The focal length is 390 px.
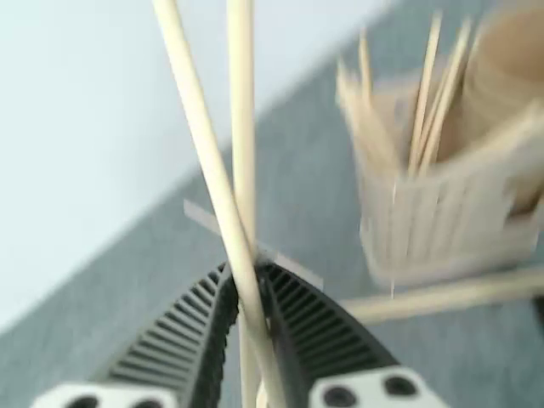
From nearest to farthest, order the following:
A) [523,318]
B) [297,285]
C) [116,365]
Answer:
1. [116,365]
2. [297,285]
3. [523,318]

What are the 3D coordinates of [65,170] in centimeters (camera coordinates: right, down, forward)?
(-20.1, -3.0, 39.0)

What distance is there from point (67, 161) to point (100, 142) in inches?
1.46

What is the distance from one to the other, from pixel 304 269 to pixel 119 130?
0.795 ft

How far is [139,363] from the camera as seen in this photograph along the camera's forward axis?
84 mm

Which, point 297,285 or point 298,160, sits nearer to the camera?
point 297,285

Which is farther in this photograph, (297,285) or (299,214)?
(299,214)

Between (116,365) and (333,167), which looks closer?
(116,365)

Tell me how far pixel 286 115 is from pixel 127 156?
171 mm

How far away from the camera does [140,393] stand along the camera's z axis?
0.072 m

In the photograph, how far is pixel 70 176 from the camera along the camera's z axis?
0.390m

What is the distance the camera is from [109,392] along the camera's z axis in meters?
0.072

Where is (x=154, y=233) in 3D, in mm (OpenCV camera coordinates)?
(-103, 30, 360)

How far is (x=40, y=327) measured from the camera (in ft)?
1.084

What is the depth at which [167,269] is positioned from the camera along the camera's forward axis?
13.52 inches

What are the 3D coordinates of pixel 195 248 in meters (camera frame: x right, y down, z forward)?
(-0.063, 0.044, 0.350)

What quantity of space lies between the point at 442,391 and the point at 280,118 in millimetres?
280

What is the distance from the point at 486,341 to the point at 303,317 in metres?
0.267

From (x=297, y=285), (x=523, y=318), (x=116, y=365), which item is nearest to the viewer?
(x=116, y=365)

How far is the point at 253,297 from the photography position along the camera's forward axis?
0.119m

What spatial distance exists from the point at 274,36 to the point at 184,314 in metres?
0.405

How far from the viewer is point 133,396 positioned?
0.235ft

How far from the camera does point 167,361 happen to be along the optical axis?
0.084 m
